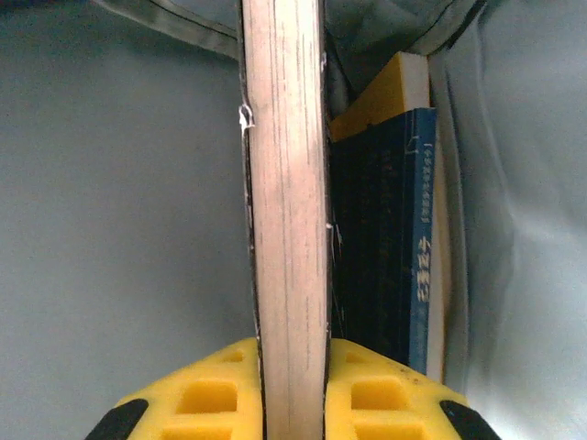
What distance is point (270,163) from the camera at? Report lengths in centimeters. I'd say 6.5 cm.
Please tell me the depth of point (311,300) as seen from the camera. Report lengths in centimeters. 6.8 cm from the camera.
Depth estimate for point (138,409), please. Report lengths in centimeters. Point (138,409) sits about 6.1 cm away.
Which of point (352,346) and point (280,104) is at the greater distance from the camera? Point (352,346) lies farther out.
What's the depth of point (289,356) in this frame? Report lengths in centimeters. It's about 6.9 cm away.
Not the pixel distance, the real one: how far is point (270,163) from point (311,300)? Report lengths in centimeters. My estimate is 2.7 cm.
